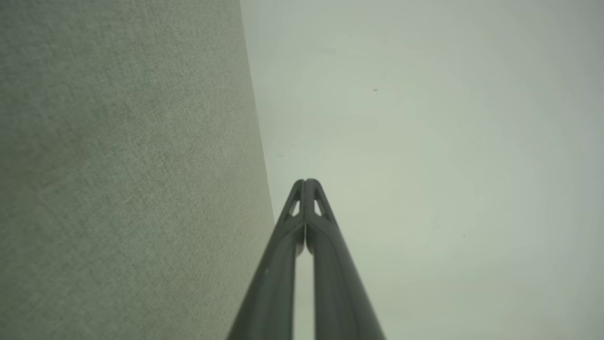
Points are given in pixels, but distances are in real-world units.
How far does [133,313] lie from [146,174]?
0.105 m

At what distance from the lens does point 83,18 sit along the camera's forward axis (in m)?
0.126

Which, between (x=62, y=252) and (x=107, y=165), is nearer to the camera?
(x=62, y=252)

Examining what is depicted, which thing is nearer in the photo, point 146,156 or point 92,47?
point 92,47

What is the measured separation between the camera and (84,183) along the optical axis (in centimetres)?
13.0

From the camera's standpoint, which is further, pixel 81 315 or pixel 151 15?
pixel 151 15

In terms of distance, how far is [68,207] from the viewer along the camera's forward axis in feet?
0.397

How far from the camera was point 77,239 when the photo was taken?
126 millimetres

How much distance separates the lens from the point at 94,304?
0.135 metres

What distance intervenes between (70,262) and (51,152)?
6.3 cm

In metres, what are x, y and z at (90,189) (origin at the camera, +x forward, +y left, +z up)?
(0.133, 0.129, -0.005)

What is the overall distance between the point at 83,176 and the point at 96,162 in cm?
1.2

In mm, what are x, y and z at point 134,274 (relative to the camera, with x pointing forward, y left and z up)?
(163, 125, -70)

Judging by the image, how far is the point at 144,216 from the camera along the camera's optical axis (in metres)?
0.172

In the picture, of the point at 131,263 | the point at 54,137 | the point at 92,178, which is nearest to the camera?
the point at 54,137

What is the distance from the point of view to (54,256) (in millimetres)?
114

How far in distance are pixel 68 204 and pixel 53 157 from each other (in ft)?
0.089

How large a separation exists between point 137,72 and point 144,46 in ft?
0.080

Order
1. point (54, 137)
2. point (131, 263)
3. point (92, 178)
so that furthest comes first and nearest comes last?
1. point (131, 263)
2. point (92, 178)
3. point (54, 137)

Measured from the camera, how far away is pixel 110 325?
0.145 m

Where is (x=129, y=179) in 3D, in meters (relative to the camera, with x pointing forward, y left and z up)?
(0.161, 0.125, 0.001)

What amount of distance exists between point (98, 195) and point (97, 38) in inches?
3.92

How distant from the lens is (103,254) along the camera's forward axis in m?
0.142
